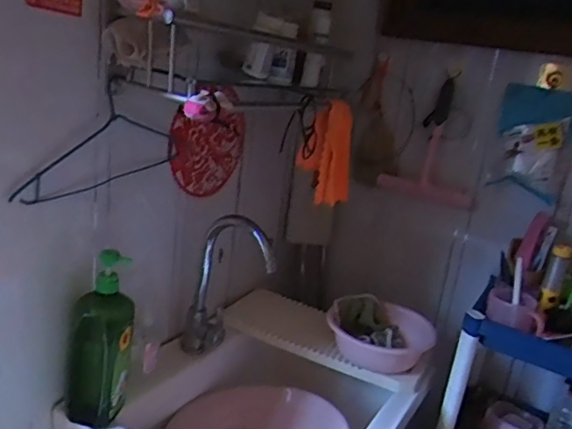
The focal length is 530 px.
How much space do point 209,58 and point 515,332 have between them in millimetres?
771

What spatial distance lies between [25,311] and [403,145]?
0.939 meters

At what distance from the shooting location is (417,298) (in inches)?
55.48

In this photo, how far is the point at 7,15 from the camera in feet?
2.167

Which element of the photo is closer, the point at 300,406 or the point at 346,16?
the point at 300,406

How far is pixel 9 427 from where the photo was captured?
2.692 feet

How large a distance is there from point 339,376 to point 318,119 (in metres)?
0.541

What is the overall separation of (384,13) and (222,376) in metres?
0.945

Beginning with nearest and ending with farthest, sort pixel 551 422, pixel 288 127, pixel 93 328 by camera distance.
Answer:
pixel 93 328
pixel 288 127
pixel 551 422

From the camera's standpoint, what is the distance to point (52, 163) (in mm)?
775

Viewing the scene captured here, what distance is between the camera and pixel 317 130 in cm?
104.6

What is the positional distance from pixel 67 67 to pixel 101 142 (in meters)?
0.127

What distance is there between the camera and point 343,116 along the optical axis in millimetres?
1100

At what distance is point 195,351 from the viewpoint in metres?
1.122

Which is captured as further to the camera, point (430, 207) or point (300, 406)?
point (430, 207)

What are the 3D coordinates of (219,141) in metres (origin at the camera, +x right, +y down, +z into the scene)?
(-0.139, -0.153, 1.108)

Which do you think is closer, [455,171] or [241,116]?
[241,116]

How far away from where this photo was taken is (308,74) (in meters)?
1.130

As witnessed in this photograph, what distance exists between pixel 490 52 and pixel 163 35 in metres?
0.803

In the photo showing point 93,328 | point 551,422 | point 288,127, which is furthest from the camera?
point 551,422

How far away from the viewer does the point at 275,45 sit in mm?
1020

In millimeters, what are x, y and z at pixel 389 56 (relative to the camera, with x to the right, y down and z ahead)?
(257, -394, 1320)

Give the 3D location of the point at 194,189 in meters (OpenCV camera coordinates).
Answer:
(-0.185, -0.051, 1.080)
